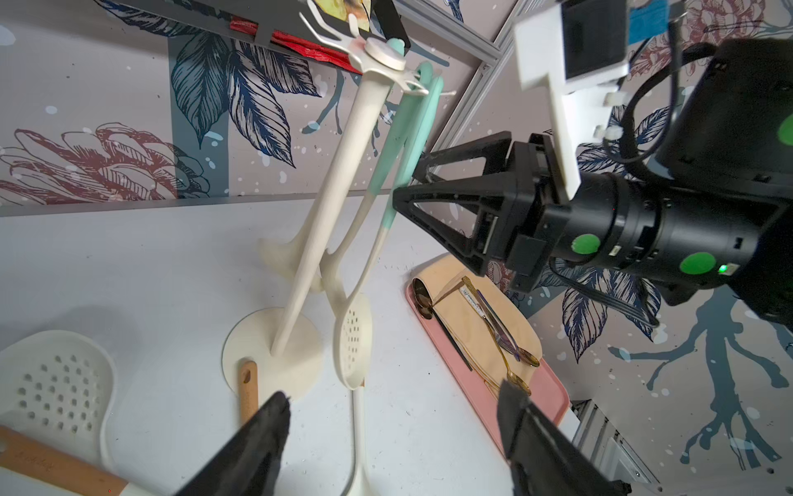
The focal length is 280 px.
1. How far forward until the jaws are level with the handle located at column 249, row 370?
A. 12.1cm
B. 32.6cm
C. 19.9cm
C. 19.9cm
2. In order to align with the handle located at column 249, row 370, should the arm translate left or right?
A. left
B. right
A. left
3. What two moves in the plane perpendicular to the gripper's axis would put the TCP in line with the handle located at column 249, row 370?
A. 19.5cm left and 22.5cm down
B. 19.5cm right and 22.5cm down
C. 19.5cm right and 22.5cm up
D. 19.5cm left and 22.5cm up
A. 19.5cm left and 22.5cm down
